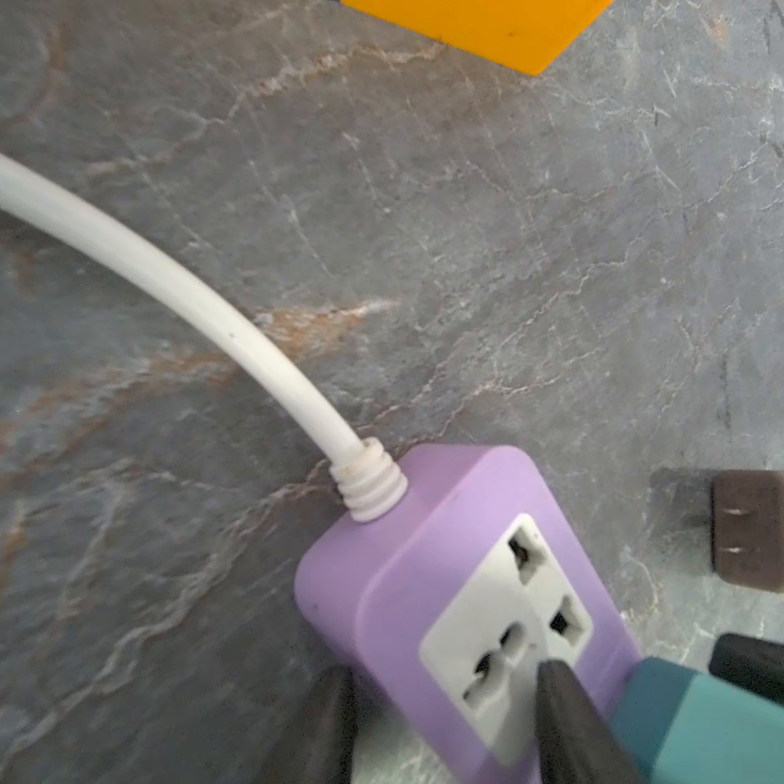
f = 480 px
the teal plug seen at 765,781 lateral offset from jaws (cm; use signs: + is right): 5.7
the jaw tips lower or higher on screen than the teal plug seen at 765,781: higher
